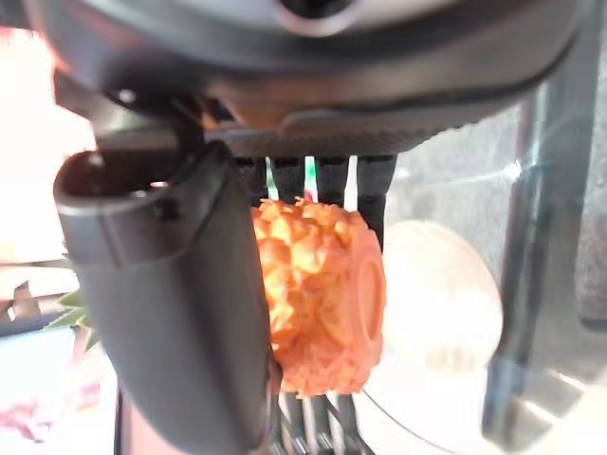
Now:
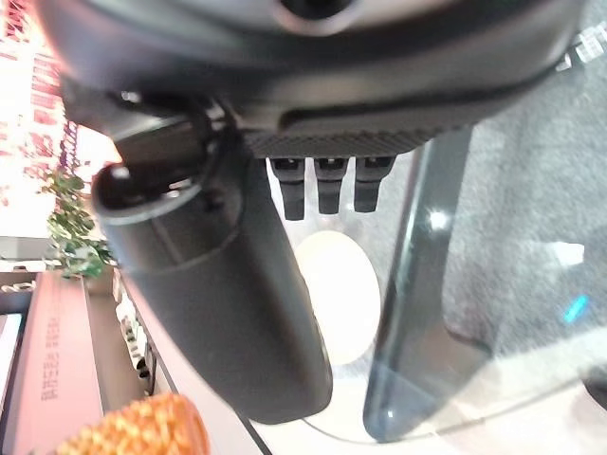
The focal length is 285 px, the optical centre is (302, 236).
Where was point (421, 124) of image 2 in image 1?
on the gripper
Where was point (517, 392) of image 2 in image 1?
out of view
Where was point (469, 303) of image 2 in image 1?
out of view
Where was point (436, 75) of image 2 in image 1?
on the gripper
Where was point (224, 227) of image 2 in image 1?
on the gripper
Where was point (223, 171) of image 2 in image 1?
on the gripper
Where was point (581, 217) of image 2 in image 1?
out of view
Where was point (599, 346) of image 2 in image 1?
out of view
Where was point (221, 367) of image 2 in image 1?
on the gripper
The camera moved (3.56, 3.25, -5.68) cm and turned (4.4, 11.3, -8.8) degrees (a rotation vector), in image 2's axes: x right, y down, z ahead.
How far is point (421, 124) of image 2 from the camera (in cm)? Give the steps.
In image 1: it moves with the camera, so can't triangulate
Depth by eye ≈ 5.1 cm
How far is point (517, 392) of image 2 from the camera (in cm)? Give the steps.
In image 1: out of view, so can't triangulate
Depth by eye ≈ 31.6 cm
